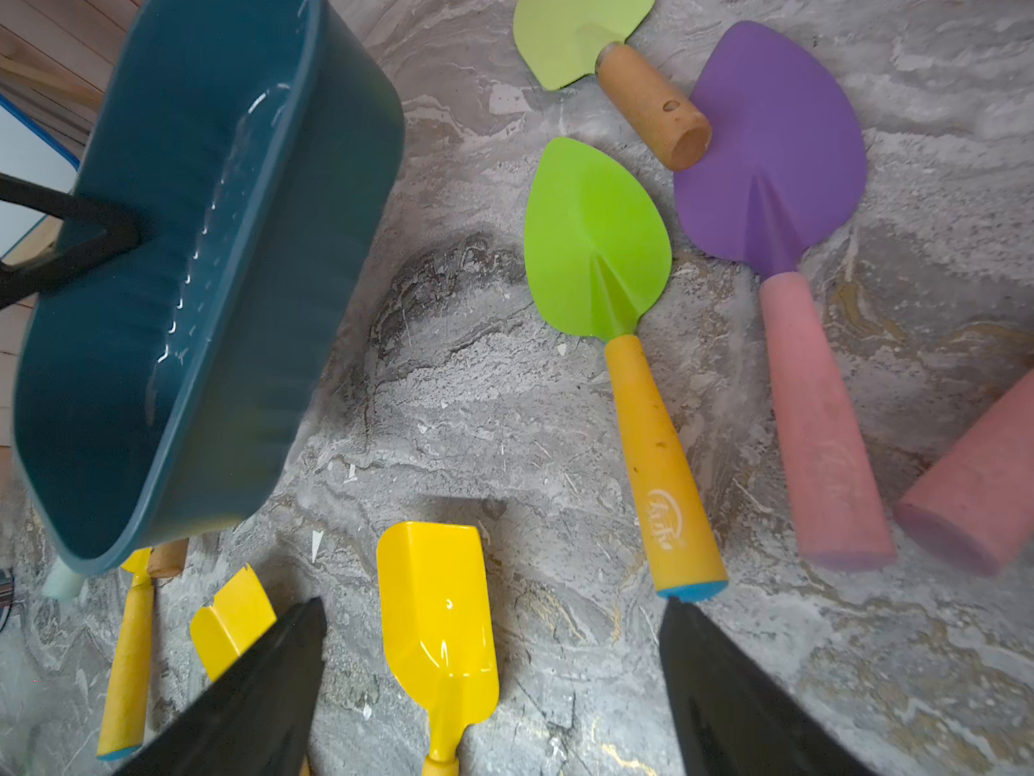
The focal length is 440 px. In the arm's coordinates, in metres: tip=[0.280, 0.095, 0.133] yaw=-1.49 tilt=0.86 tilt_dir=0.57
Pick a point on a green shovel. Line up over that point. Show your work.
Green shovel: at (595, 243)
Going straight down, the gripper lands at: (630, 561)
Error right in the picture ≈ -0.005 m
Error up in the picture ≈ 0.147 m
Picture right, in the arm's axes = (cos(yaw), sin(yaw)) = (cos(-1.49), sin(-1.49)) = (0.081, -0.997)
Picture up, in the arm's axes = (-sin(yaw), cos(yaw)) = (0.997, 0.081)
Move = error right × picture right + error up × picture up = -0.005 × (0.081, -0.997) + 0.147 × (0.997, 0.081) = (0.146, 0.017) m
Goal = tip + move = (0.280, 0.095) + (0.146, 0.017) = (0.426, 0.112) m
Distance to move = √(0.146² + 0.017²) = 0.147 m
Lined up to begin with (within 0.02 m)? 0.147 ≥ 0.02, so no
